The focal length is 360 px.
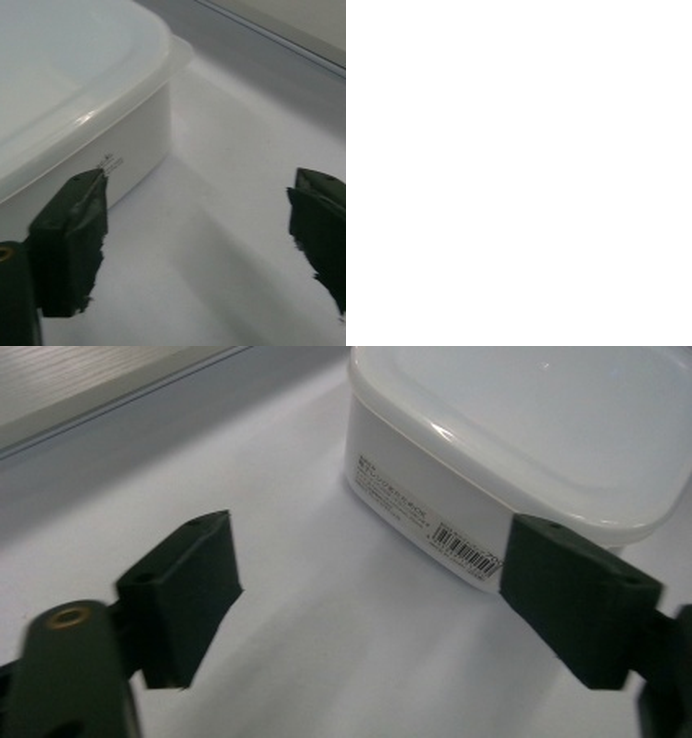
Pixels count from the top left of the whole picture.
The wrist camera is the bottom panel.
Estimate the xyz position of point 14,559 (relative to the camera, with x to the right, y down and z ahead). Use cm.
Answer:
(-12.8, 0.6, 13.6)

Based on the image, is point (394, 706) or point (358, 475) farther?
point (358, 475)

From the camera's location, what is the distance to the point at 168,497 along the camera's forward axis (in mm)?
158

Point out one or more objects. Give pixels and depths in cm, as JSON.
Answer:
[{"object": "barcode label", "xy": [469, 552], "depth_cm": 14.0}]

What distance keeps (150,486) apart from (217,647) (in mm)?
83

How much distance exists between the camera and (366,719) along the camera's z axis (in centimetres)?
12.1

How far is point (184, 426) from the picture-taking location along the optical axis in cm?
18.1

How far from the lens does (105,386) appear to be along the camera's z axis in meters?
0.17

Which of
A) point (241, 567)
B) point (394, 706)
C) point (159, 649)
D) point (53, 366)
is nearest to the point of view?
point (159, 649)

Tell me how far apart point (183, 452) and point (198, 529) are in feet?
0.34

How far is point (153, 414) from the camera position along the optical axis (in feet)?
0.60

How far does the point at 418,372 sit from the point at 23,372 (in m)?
0.18

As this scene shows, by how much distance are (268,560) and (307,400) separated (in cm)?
10.4

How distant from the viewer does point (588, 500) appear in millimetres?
106

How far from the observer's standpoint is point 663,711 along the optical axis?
0.06 m

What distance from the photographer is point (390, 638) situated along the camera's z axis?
0.449 feet

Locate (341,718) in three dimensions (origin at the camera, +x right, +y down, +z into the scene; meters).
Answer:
(-0.001, 0.060, 0.121)

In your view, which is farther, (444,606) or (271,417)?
(271,417)
